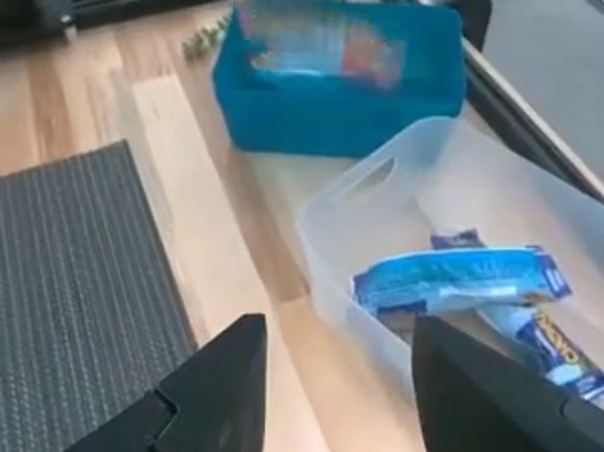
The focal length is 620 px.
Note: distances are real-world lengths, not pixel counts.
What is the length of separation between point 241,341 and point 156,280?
0.337m

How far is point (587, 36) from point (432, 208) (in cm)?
191.8

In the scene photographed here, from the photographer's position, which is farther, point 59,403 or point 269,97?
point 269,97

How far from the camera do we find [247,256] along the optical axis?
16.92 inches

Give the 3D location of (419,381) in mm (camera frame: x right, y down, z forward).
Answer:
(19, 25, 100)

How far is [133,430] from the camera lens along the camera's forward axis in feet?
0.211

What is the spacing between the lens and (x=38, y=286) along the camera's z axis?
41.2 cm

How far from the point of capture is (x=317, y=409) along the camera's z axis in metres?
0.358

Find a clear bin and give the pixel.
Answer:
(599, 282)

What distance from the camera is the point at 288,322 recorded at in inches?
15.58

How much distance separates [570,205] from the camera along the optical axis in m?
0.376

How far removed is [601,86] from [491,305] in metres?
1.779

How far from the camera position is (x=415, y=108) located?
442 millimetres

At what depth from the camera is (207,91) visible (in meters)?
0.548

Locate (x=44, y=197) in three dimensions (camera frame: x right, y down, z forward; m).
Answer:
(-0.198, -0.022, 0.466)

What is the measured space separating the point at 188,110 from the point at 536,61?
1719 millimetres

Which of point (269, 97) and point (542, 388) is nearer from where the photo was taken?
point (542, 388)

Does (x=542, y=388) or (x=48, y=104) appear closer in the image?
(x=542, y=388)
